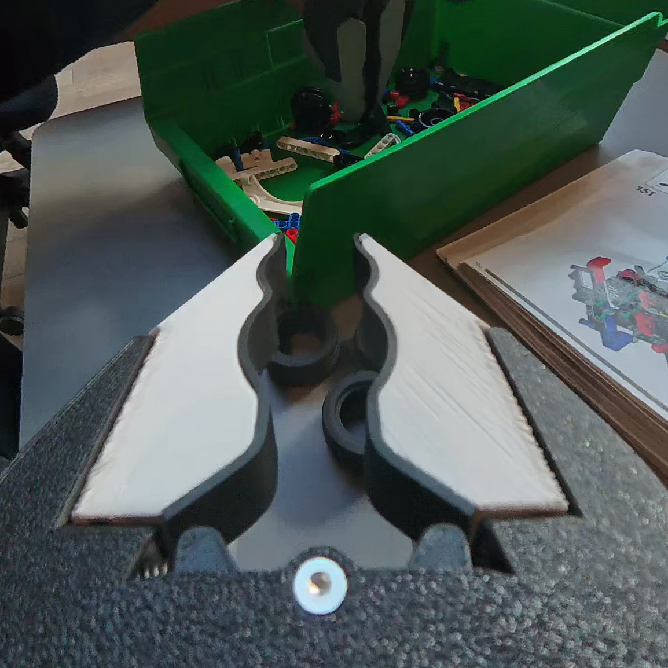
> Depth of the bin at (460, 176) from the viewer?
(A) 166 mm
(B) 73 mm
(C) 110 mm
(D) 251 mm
D
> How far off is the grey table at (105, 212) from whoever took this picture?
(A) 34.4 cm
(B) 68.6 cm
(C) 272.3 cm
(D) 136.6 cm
A
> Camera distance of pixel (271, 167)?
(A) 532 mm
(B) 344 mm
B
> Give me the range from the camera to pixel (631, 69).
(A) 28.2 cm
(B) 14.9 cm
A
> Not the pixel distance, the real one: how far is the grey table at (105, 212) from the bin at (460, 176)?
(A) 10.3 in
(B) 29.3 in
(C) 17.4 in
A
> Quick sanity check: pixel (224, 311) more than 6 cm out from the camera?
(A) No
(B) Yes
B
